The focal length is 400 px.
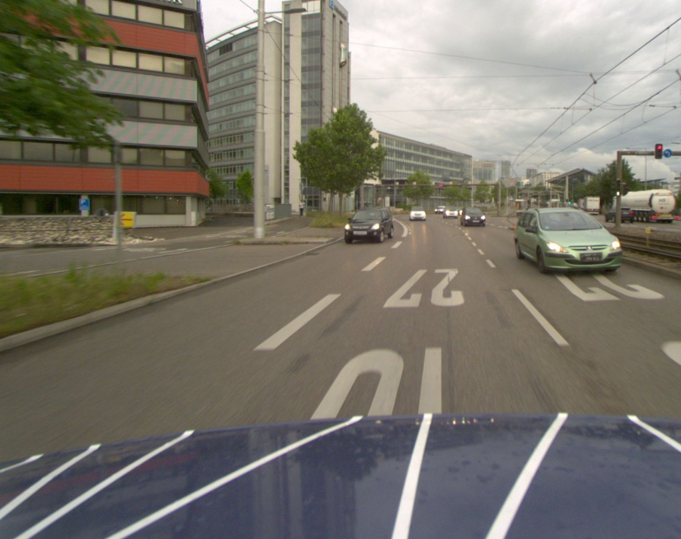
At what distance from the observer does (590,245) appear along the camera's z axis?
27.5 feet

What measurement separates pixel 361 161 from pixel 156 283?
2581cm

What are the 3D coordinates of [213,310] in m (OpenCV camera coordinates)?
(-2.10, 0.68, 7.93)

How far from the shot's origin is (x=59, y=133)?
6.50 metres

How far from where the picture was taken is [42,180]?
35.6m

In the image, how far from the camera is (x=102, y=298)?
8.23 metres

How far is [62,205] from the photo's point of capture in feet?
130

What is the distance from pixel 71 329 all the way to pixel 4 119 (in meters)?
2.95

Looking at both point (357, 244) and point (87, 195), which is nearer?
point (357, 244)

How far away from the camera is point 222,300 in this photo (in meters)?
8.82

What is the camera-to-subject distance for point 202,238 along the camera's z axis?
21.6m

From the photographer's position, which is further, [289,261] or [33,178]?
[33,178]

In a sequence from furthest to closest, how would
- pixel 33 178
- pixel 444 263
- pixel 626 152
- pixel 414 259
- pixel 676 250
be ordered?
1. pixel 33 178
2. pixel 626 152
3. pixel 676 250
4. pixel 414 259
5. pixel 444 263

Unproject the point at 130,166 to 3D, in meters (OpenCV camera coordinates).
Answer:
(-16.61, -8.74, 36.79)

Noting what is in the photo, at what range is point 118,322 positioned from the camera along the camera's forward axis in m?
7.57

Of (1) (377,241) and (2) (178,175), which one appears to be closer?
(1) (377,241)

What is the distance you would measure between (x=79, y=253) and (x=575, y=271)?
1568 cm

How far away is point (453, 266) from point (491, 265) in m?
1.10

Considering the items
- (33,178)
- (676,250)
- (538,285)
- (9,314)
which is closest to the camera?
(9,314)

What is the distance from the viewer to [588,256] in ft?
27.2

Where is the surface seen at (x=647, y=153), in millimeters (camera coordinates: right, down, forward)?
(20544, -7512, 22217)

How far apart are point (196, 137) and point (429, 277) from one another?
109 ft

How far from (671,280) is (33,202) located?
42586 millimetres
